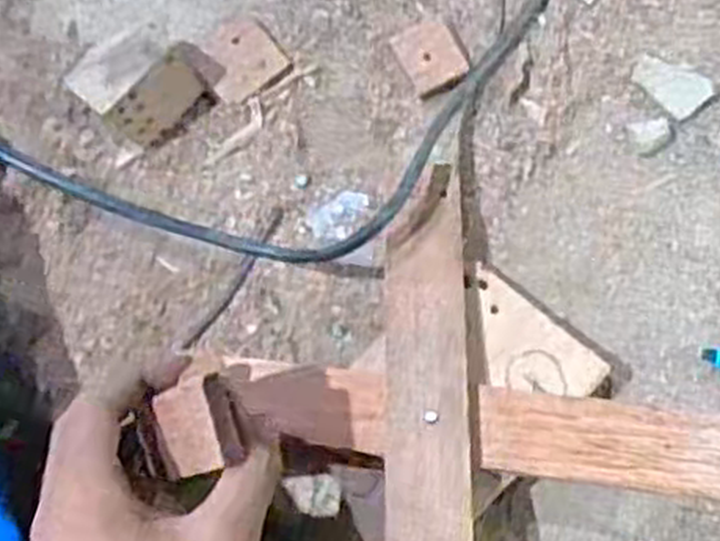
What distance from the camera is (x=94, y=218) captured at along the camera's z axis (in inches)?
19.48

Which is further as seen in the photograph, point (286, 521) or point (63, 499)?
point (286, 521)

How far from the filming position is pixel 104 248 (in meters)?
0.49

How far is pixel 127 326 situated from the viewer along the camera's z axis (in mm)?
482

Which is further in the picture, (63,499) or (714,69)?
(714,69)

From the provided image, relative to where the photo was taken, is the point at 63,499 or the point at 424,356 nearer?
the point at 63,499

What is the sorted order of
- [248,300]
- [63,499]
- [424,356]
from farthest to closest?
[248,300]
[424,356]
[63,499]

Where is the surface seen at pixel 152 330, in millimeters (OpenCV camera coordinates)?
(-102, 29, 481)

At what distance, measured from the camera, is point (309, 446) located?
448 millimetres

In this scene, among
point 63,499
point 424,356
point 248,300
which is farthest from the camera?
point 248,300

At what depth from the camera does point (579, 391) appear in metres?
0.44

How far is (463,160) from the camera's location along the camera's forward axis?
48.6 cm

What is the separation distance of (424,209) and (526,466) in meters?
0.13

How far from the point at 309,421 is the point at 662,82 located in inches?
9.61

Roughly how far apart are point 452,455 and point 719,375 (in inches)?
5.53

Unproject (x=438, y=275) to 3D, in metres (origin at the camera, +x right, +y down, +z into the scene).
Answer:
(0.036, 0.002, 0.448)

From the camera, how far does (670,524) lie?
0.45m

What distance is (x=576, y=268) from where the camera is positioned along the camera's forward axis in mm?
475

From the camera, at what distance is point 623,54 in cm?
49.1

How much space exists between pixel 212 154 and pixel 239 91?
0.04 metres

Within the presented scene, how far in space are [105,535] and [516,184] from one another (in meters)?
0.25

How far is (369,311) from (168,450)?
120mm

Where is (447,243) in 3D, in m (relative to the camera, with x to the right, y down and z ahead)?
(0.041, -0.013, 0.455)
